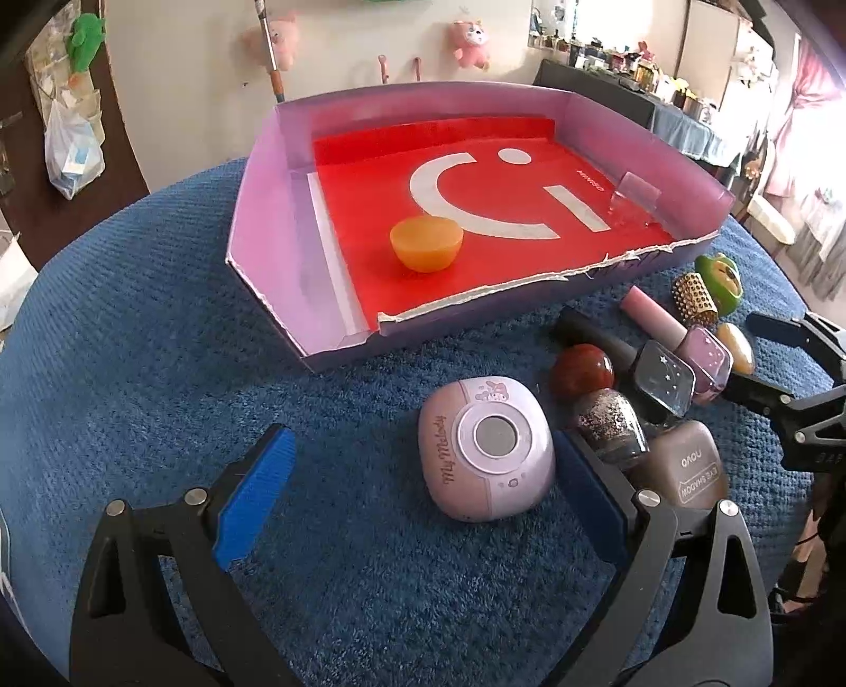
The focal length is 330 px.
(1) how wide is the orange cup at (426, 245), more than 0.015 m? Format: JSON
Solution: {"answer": true}
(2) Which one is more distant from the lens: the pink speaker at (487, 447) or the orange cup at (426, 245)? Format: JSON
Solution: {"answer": "orange cup"}
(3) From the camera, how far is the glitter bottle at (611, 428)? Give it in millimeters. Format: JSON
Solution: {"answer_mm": 98}
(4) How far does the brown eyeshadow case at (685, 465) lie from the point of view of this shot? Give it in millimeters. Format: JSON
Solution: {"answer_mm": 91}
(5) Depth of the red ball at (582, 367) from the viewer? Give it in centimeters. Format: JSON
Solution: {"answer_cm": 11.6}
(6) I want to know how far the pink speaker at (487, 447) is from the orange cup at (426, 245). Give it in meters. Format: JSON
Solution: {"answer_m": 0.103}
